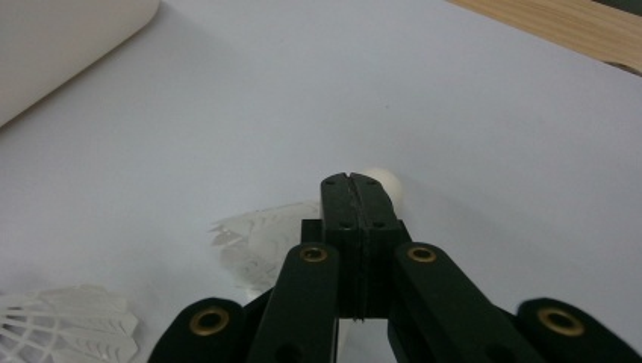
Q1. the depth at the surface at (468, 138)?
A1. approx. 7.0 inches

Q2. Range to the surface at (302, 59)?
A2. approx. 8.3 inches

Q3. Is the surface at (488, 174) less than 3 inches away from where the picture was taken?
A3. nope

Q4. what is distance of the surface at (486, 203) to the camera
A4. approx. 6.3 inches

Q5. If I drew a straight line from the surface at (302, 59) to the surface at (468, 138), how long would it be?
A5. approx. 4.4 inches

